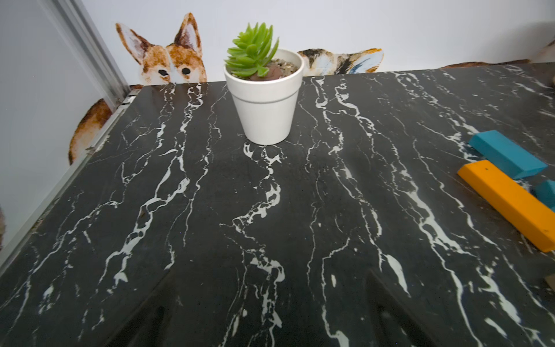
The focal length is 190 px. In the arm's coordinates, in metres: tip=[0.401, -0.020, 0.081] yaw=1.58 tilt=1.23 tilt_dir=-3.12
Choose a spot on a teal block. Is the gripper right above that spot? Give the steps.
Teal block: pixel (500, 148)
Spot straight below the gripper: (274, 310)
Gap right in the picture ≈ 0.261 m
Gap up in the picture ≈ 0.141 m
Picture right, in the arm's axes = (cos(yaw), sin(yaw)) = (cos(1.58), sin(1.58)) = (-0.009, 1.000)
Picture up, in the arm's axes = (-sin(yaw), cos(yaw)) = (-1.000, -0.009)
Move = gap right × picture right + gap up × picture up = 0.261 × (-0.009, 1.000) + 0.141 × (-1.000, -0.009) = (-0.143, 0.260) m
New position = tip + move = (0.401, -0.020) + (-0.143, 0.260) = (0.258, 0.240) m
Length of the move = √((-0.143)² + 0.260²) = 0.297 m
Lined up (within 0.02 m)? 0.297 ≥ 0.02, so no
